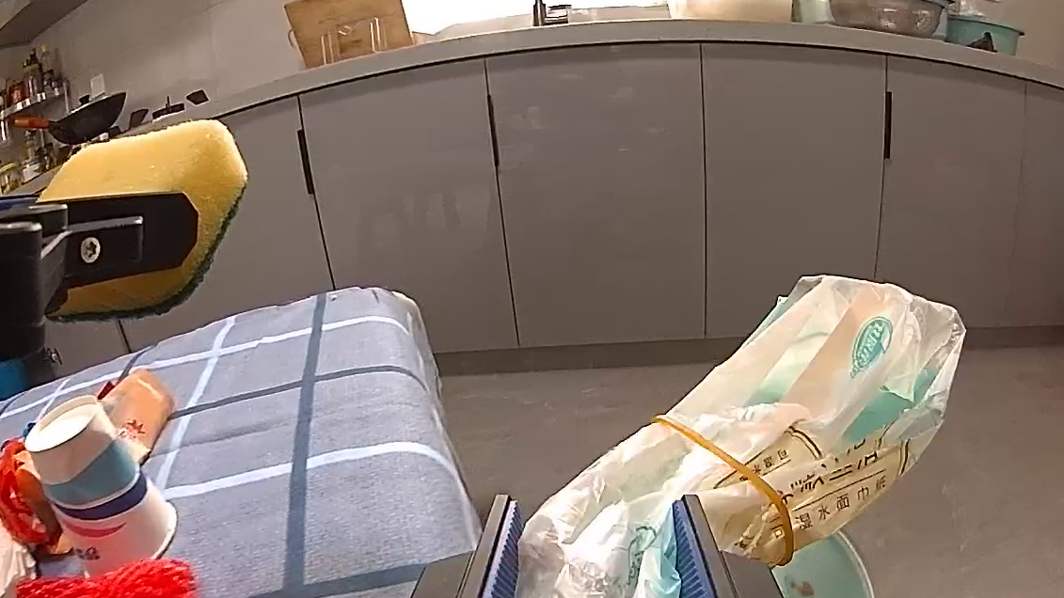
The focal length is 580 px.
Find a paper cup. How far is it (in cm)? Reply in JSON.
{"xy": [116, 517], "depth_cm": 21.5}
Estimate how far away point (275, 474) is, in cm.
29.8
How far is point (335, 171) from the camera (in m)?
1.124
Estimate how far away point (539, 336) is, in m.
1.310
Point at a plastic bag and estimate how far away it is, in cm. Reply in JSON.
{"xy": [832, 399], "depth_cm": 13.8}
